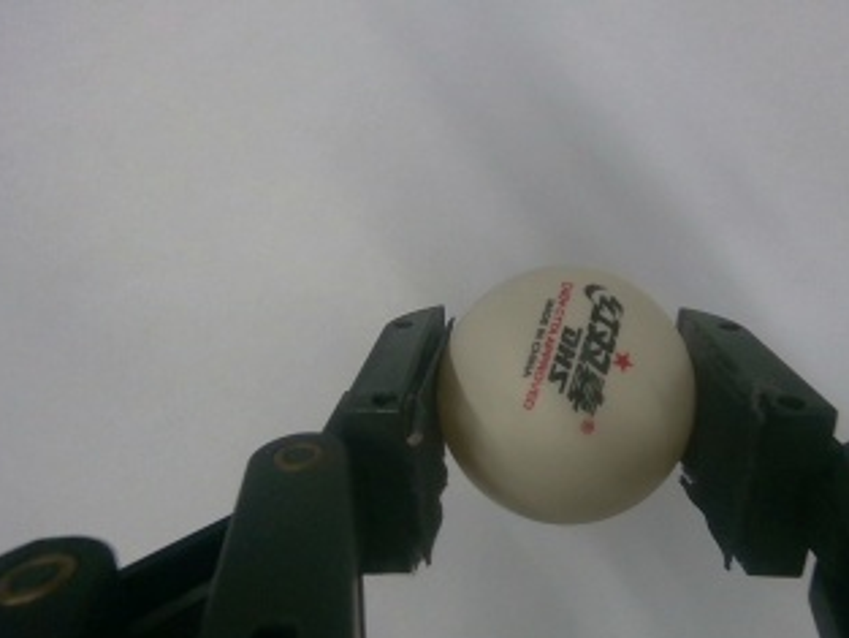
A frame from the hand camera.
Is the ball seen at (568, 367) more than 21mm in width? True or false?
True
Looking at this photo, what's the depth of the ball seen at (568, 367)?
82mm
